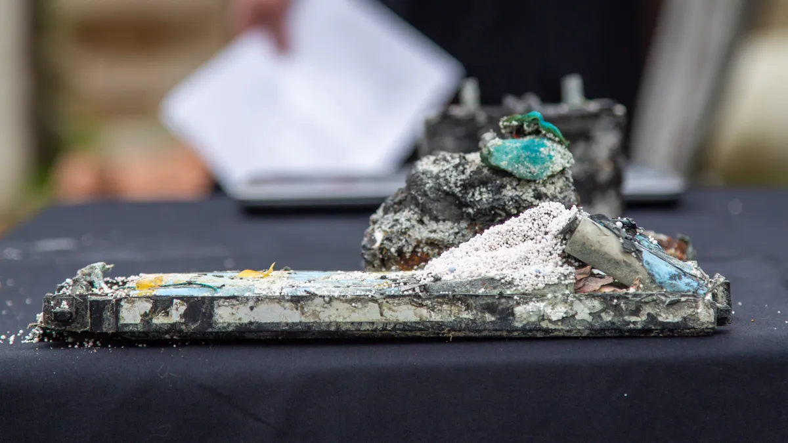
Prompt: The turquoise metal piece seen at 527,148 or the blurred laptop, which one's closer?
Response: the turquoise metal piece

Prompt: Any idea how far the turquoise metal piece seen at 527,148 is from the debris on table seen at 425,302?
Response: roughly 0.110 meters

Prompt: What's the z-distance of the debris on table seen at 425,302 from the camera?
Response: It's about 0.631 meters away.

